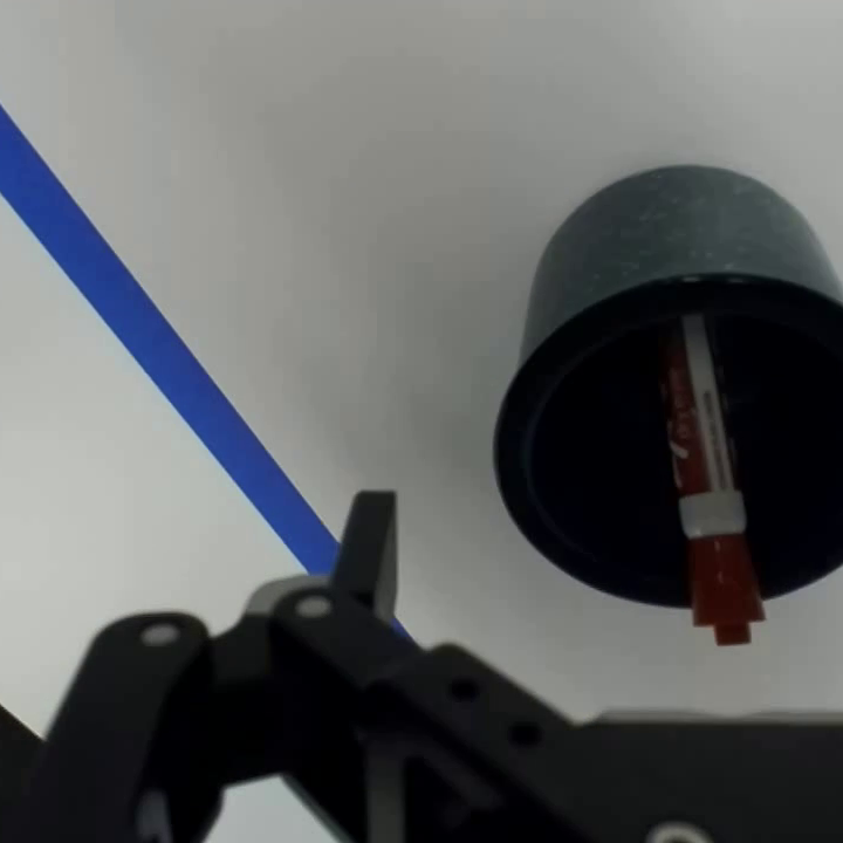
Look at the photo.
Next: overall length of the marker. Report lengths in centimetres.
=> The overall length of the marker works out to 8.0 cm.
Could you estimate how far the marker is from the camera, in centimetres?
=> The distance between the lens and the marker is 22.5 cm.
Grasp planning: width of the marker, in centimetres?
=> The real-world width of the marker is close to 1.5 cm.
